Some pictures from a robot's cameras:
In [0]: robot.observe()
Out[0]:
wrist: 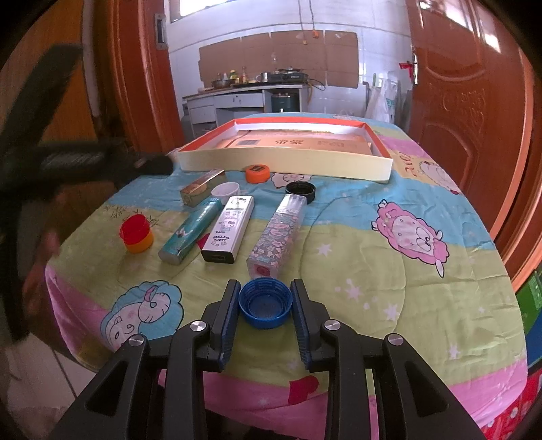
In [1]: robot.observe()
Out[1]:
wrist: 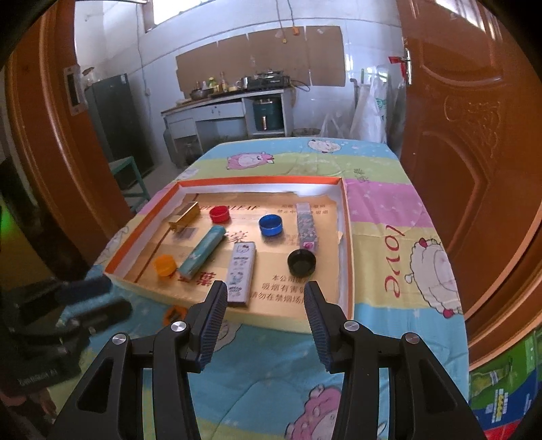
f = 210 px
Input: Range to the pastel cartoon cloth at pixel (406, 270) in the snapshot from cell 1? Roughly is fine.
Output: Its depth is about 201mm.
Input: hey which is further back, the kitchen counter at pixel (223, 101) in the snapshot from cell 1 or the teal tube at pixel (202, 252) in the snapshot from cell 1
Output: My answer is the kitchen counter.
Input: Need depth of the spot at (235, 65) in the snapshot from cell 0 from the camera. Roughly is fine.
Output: Roughly 1790mm.
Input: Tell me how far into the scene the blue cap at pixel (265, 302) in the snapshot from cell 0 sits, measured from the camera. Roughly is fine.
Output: 115mm or so.
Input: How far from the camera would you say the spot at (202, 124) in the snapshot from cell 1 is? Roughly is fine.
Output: The depth is 1760mm.
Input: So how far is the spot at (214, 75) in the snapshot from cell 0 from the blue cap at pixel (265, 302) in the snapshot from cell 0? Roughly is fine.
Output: Roughly 2689mm.
